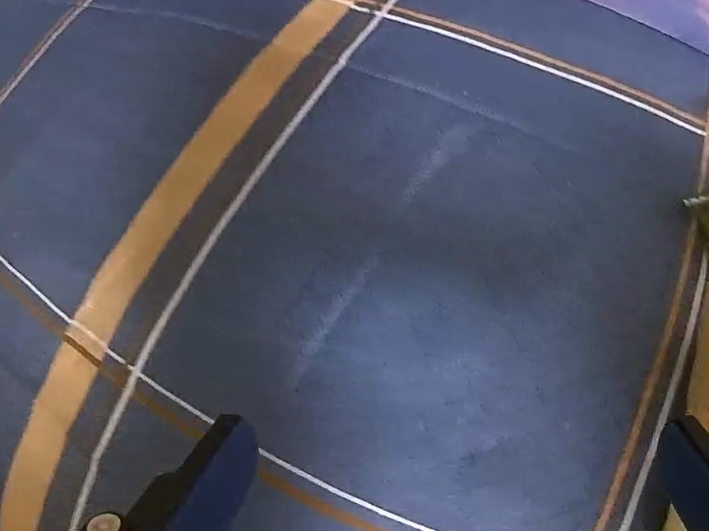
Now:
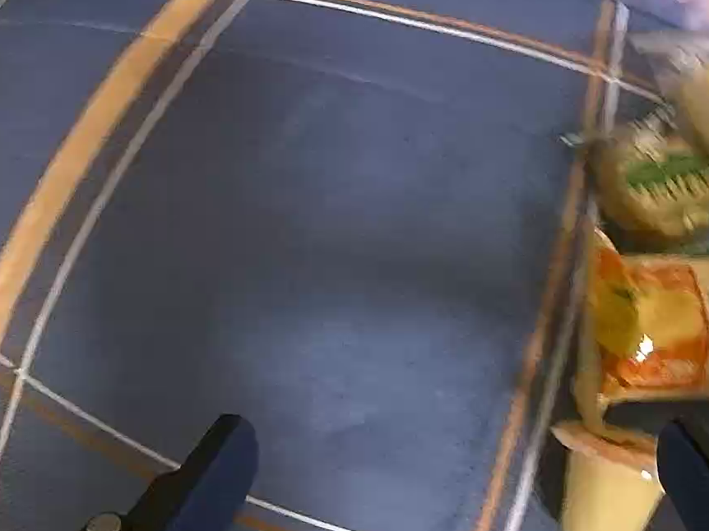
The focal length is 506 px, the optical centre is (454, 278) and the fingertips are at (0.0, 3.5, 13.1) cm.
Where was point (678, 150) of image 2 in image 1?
out of view
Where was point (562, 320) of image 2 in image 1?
[673, 365]
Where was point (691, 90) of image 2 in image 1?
out of view
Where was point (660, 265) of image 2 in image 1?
out of view
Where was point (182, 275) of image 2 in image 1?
[323, 292]
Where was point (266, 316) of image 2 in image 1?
[406, 339]
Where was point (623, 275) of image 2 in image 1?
out of view
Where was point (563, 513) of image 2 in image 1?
out of view
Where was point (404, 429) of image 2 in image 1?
[533, 455]
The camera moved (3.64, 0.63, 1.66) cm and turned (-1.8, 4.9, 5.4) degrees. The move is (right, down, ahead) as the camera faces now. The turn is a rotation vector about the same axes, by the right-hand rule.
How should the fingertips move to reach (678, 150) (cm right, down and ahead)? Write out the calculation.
Match in image 1: out of view, so can't triangulate
Estimated depth ~ 19.5 cm
Right of the camera ~ 9.5 cm
Down from the camera ~ -5.4 cm
Offset = (right, down, depth) - fingertips = (9.5, -5.4, 19.5) - (0.0, 3.5, 13.1) = (9.5, -8.9, 6.4) cm
Would the fingertips close on that exact spot? no
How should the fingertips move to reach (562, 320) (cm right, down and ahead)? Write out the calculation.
Match in image 1: (673, 365)
Lens distortion: too large to triangulate
Estimated depth ~ 18.6 cm
Right of the camera = (x - centre x) * depth / focal length = (562 - 454) * 18.6 / 506 = 4.0 cm
Down from the camera = (y - centre y) * depth / focal length = (320 - 278) * 18.6 / 506 = 1.5 cm
Offset = (right, down, depth) - fingertips = (4.0, 1.5, 18.6) - (0.0, 3.5, 13.1) = (4.0, -2.0, 5.5) cm
Would the fingertips close on that exact spot? no
